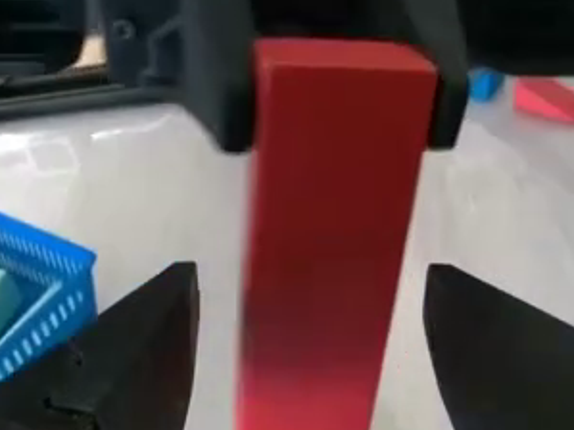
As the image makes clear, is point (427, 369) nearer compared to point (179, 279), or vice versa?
point (179, 279)

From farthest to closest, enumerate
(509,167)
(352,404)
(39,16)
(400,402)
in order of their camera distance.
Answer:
(509,167)
(400,402)
(39,16)
(352,404)

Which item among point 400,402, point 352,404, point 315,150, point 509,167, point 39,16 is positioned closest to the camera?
point 315,150

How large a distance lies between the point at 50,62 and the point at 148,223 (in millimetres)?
331

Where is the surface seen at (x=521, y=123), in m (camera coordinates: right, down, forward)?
(0.188, -0.074, 0.507)

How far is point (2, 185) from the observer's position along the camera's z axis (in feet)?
1.80

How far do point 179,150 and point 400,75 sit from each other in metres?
0.48

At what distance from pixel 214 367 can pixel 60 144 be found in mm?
314

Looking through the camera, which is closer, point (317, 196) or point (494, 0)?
point (317, 196)

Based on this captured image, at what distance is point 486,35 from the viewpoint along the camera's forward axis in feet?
0.54

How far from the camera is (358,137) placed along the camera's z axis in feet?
0.29

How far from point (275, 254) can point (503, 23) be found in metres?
0.11

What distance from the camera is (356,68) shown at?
0.273ft

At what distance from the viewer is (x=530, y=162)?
1.545ft

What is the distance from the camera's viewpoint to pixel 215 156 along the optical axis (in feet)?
1.75

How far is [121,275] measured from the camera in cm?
44.3

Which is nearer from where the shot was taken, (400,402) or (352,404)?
(352,404)

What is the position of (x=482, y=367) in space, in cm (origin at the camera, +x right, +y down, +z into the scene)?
(2.6, 2.0, 8.6)

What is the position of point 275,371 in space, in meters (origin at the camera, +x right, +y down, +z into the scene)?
(-0.002, 0.026, 0.107)

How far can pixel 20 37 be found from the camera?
15.2 centimetres

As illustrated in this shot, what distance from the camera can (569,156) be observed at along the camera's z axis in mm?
469

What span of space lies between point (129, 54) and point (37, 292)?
1.108ft

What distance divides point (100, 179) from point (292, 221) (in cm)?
47.1
